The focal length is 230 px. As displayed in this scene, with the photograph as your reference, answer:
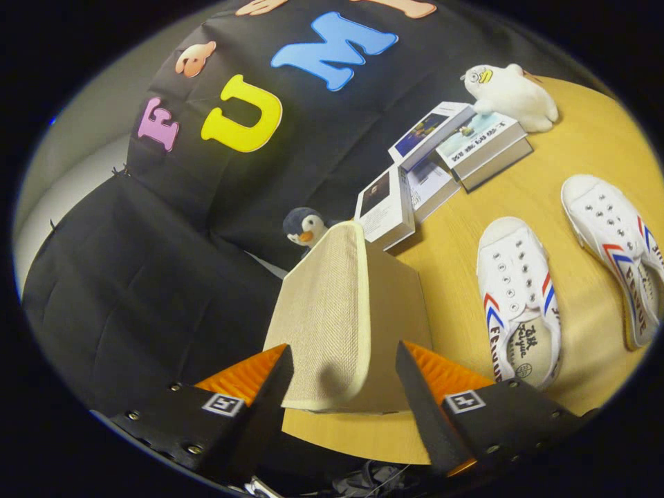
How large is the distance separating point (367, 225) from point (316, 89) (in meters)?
0.56

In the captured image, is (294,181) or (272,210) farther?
(272,210)

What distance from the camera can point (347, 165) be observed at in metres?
0.77

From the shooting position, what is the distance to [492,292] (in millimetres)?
189

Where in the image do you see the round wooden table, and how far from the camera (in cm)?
(449, 242), 35.3 cm

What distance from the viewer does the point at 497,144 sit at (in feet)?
0.84

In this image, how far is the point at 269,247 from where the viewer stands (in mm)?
1108

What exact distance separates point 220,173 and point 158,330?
0.76 meters

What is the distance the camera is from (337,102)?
59.7 centimetres

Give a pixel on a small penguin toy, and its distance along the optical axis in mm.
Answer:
[305,227], 539 mm

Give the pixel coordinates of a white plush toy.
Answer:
(511, 90)

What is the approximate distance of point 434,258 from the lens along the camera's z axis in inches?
14.47

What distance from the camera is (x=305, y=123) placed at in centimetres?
66.6

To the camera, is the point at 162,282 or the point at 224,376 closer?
the point at 224,376

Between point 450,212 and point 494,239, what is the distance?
18.0cm

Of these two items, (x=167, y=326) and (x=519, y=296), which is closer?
(x=519, y=296)

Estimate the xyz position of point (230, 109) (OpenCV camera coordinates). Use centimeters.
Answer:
(-38.1, -59.1, 62.1)

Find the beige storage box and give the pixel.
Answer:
(395, 304)

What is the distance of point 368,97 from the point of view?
571 mm

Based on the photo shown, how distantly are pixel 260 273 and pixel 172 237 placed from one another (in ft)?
1.57

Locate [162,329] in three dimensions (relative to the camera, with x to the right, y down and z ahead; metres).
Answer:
(-0.642, 0.333, 0.623)
